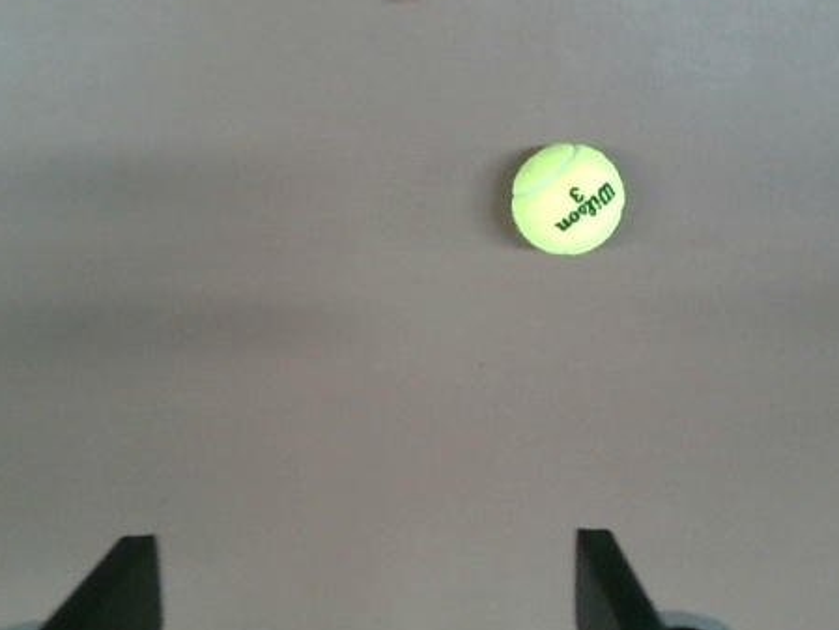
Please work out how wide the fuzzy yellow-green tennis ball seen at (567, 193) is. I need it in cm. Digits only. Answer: 6.6
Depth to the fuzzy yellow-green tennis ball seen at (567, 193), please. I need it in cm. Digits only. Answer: 42.2
